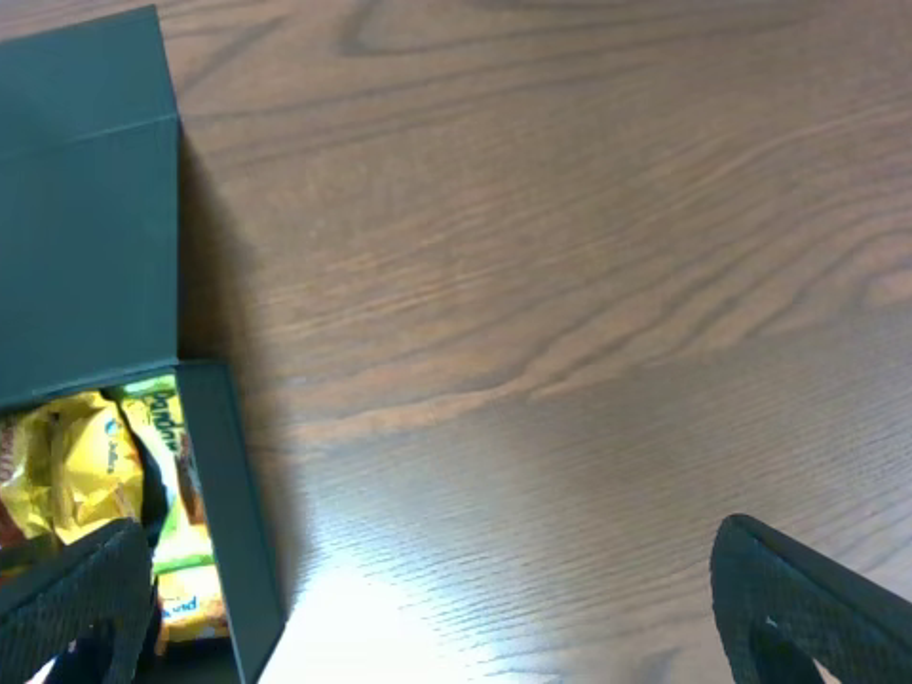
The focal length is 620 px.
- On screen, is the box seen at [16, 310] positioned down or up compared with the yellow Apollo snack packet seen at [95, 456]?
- up
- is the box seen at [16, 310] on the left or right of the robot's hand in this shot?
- left
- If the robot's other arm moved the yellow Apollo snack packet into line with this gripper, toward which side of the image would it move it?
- right
